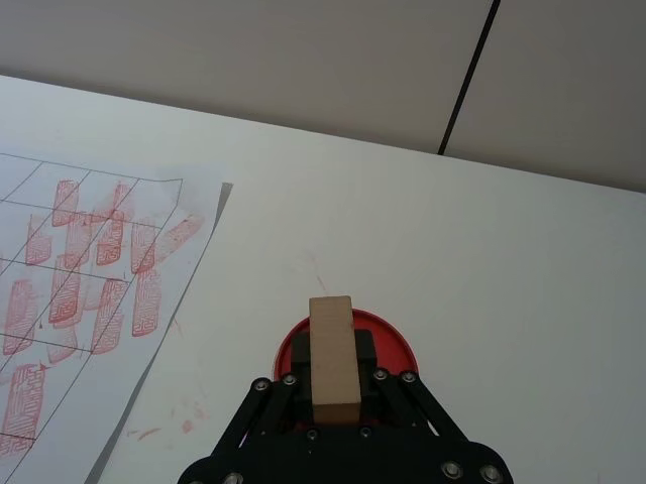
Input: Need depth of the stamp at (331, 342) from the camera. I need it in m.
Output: approximately 0.150 meters
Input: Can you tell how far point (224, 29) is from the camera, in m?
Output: approximately 0.284 meters
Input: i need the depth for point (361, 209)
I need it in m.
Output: approximately 0.270 meters
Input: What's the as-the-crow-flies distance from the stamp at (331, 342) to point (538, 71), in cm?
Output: approximately 24.8 centimeters
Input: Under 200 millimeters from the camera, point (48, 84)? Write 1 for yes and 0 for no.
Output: 0
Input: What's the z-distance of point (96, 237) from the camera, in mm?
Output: approximately 230 millimeters
